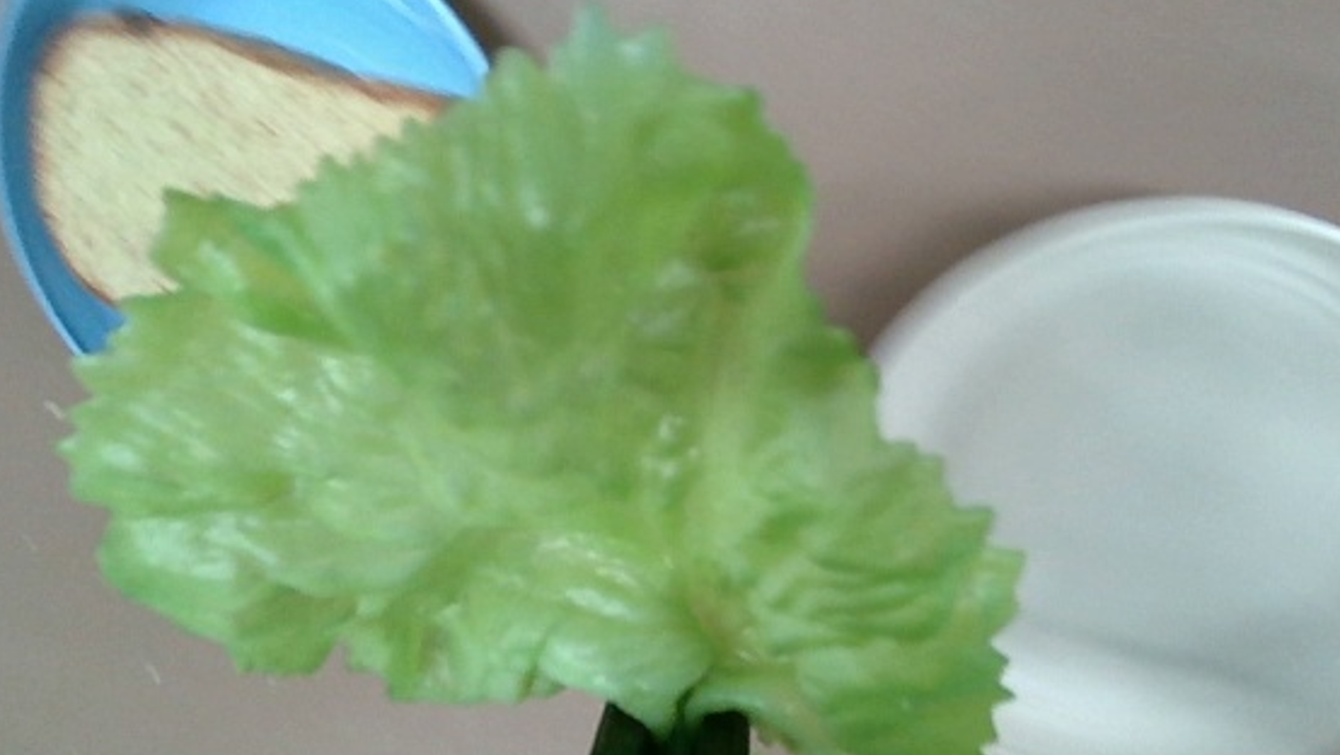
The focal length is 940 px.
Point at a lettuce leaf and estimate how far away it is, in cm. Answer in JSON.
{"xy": [535, 431], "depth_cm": 12.1}
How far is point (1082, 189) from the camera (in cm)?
28.0
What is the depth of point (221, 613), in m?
0.127
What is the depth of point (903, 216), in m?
0.293
